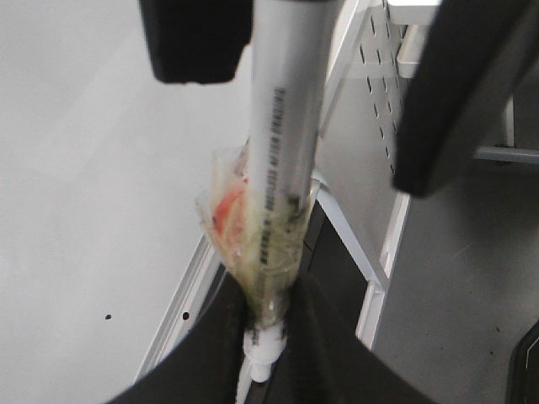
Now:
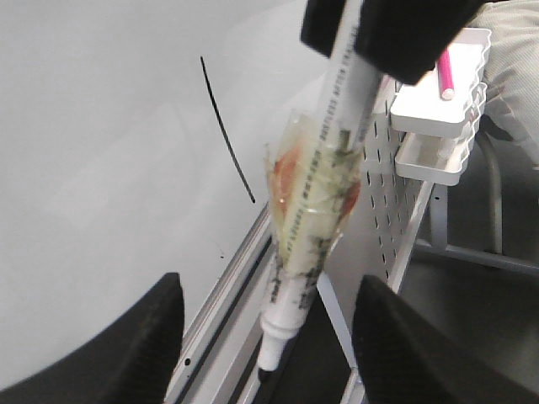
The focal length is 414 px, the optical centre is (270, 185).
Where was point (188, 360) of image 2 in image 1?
[186, 314]
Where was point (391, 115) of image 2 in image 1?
[389, 7]
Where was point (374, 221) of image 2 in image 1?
[379, 132]
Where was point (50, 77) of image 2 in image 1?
out of view
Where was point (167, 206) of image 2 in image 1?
[126, 151]
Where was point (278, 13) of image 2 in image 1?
out of view
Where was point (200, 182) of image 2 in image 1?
[165, 116]
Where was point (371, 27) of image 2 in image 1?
moved
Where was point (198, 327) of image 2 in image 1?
[195, 276]
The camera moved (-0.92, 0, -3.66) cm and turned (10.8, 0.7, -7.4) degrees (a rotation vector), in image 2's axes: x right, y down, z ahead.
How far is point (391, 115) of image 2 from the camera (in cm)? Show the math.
Same point in image 1: (389, 7)
Lens distortion: small
Corrected for the turn = (389, 7) rotated by (-10.8, -0.7, 7.4) degrees = (393, 109)
Shift in y = 109 - 115 = -6 px, too small to triangulate
Depth by eye: about 50.0 cm
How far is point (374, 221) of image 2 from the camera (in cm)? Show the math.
Same point in image 1: (379, 132)
Lens distortion: small
Corrected for the turn = (379, 132) rotated by (-10.8, -0.7, 7.4) degrees = (374, 224)
Shift in y = 224 - 221 = 3 px, too small to triangulate
Depth by eye: about 52.6 cm
